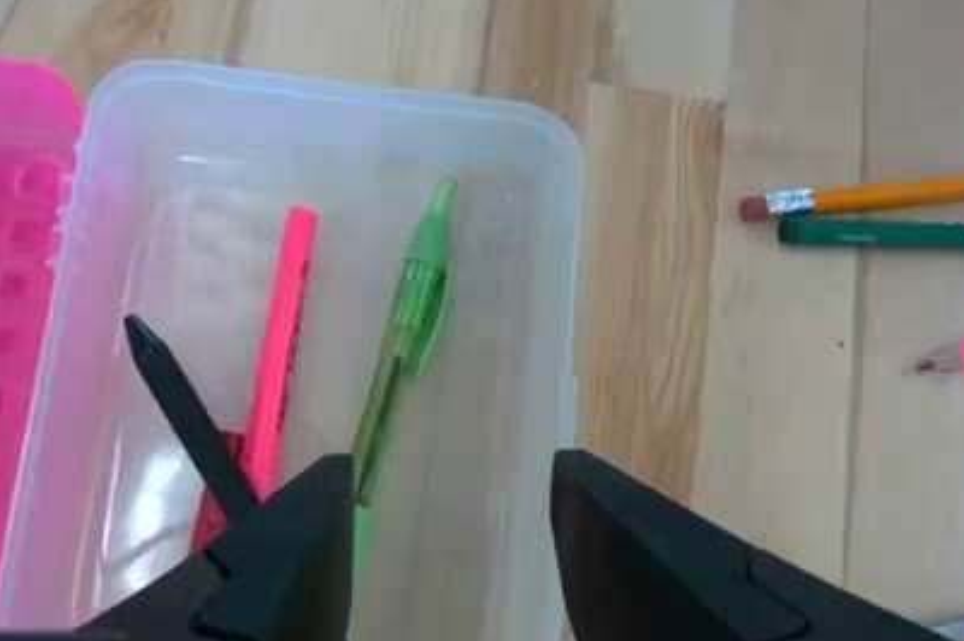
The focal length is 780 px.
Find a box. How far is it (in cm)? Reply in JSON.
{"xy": [331, 372], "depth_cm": 22.5}
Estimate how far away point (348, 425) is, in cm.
22.2
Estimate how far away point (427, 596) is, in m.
0.21
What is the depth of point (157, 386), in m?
0.22
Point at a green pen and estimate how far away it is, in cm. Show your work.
Location: (401, 360)
Edges: (356, 531), (453, 180)
Apparent span = √((453 - 356)² + (531 - 180)²) = 364 px
Actual span ≈ 10.6 cm
Distance = focal length · actual span / apparent span = 780 · 10.6 / 364 = 22.7 cm
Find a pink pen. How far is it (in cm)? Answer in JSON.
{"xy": [278, 336], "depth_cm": 21.9}
